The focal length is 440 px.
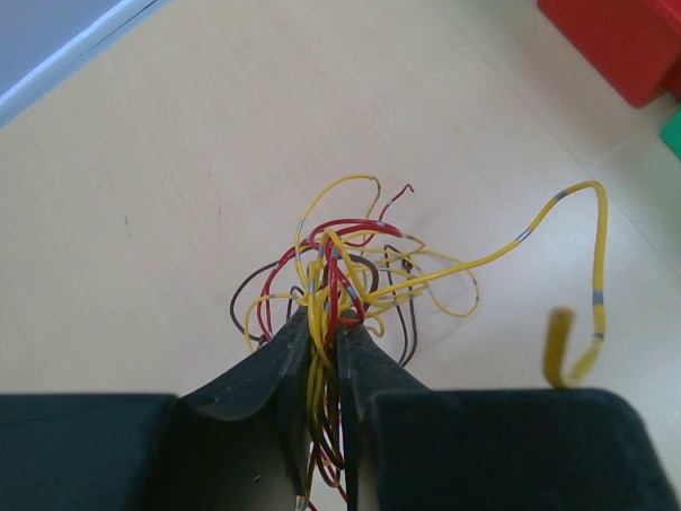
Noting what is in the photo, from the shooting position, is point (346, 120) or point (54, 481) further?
point (346, 120)

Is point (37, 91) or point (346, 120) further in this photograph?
point (37, 91)

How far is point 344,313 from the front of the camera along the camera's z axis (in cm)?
13.2

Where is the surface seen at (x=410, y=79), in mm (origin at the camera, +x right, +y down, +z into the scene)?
(50, -124, 312)

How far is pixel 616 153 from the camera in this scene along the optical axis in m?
0.270

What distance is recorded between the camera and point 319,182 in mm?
310

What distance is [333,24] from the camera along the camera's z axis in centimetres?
33.7

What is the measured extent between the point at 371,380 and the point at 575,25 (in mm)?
294

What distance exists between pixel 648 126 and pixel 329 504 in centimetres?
30.2

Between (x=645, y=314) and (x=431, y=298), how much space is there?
12.1cm

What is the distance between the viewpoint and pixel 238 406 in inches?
2.71

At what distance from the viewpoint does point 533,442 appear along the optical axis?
0.104 feet

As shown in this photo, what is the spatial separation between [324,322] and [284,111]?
24.2cm

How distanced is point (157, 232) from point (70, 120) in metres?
0.142

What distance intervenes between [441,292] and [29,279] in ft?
1.045

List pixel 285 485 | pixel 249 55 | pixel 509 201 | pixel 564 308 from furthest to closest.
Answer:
pixel 249 55, pixel 509 201, pixel 564 308, pixel 285 485

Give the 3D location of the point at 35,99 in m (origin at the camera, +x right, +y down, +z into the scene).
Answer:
(-0.275, -0.140, 0.400)

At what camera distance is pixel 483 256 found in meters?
0.274

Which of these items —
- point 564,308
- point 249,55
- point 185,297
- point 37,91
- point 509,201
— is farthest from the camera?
point 37,91

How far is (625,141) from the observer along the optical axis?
270 millimetres

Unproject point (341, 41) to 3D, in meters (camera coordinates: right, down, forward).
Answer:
(0.000, -0.160, 0.332)

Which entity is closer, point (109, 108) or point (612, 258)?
point (612, 258)

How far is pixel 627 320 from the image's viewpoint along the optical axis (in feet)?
0.813
